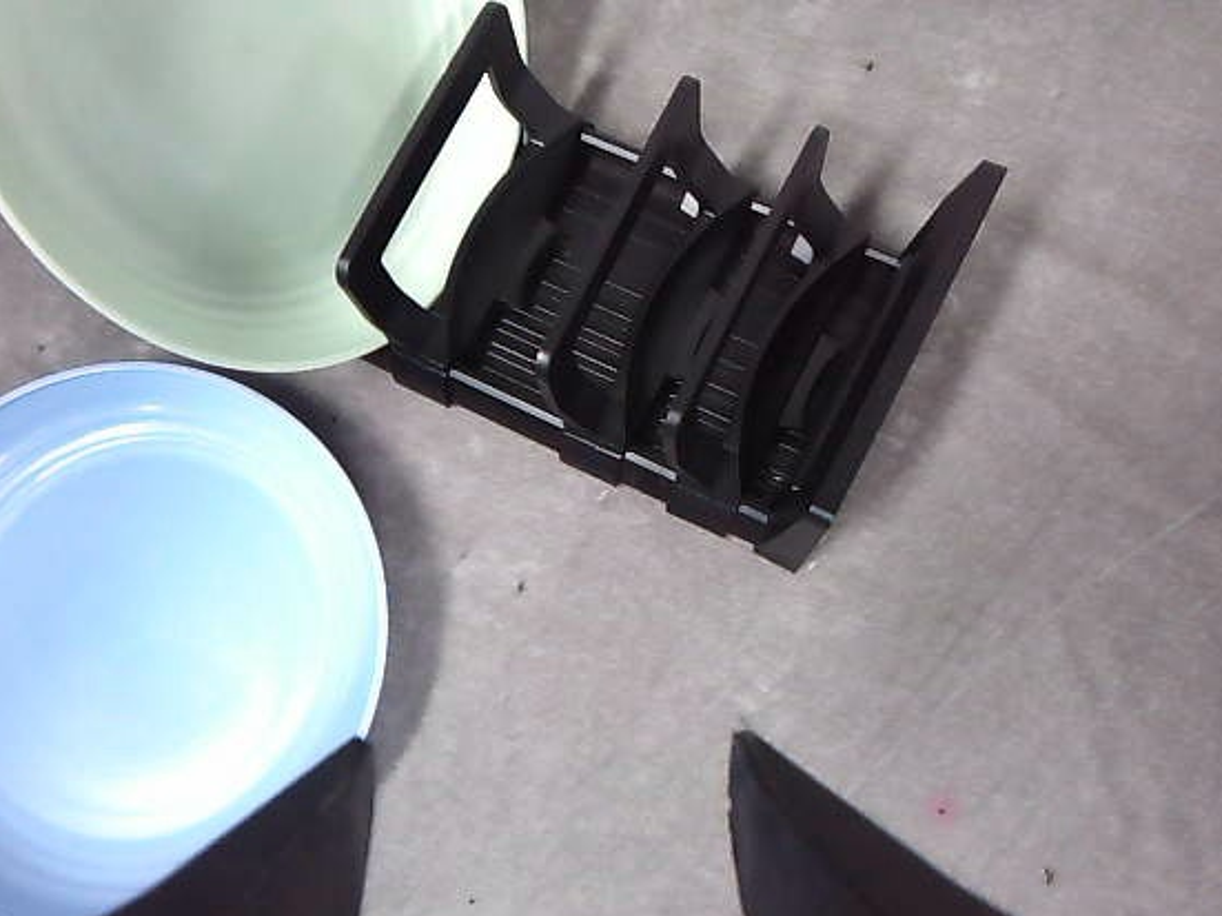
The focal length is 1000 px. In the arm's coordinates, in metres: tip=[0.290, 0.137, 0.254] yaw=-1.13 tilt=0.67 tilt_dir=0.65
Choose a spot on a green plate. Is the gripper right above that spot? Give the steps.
Green plate: at (174, 158)
Spot straight below the gripper: (650, 800)
Error right in the image ≈ -0.141 m
Error up in the image ≈ 0.193 m
Image right, in the arm's axes = (cos(yaw), sin(yaw)) = (cos(-1.13), sin(-1.13)) = (0.427, -0.904)
Image up, in the arm's axes = (-sin(yaw), cos(yaw)) = (0.904, 0.427)
Move = error right * image right + error up * image up = -0.141 * (0.427, -0.904) + 0.193 * (0.904, 0.427) = (0.114, 0.210) m
Target = tip + move = (0.290, 0.137) + (0.114, 0.210) = (0.404, 0.347) m
Length of the move = sqrt(0.114^2 + 0.210^2) = 0.239 m
Lined up (within 0.02 m)? 0.239 >= 0.02, so no
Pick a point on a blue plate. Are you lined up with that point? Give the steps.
Blue plate: at (98, 633)
Spot straight below the gripper: (650, 800)
Error right in the image ≈ -0.199 m
Error up in the image ≈ 0.056 m
Image right, in the arm's axes = (cos(yaw), sin(yaw)) = (cos(-1.13), sin(-1.13)) = (0.427, -0.904)
Image up, in the arm's axes = (-sin(yaw), cos(yaw)) = (0.904, 0.427)
Move = error right * image right + error up * image up = -0.199 * (0.427, -0.904) + 0.056 * (0.904, 0.427) = (-0.034, 0.204) m
Target = tip + move = (0.290, 0.137) + (-0.034, 0.204) = (0.256, 0.341) m
Length of the move = sqrt((-0.034)^2 + 0.204^2) = 0.207 m
Lined up (within 0.02 m)? 0.207 >= 0.02, so no
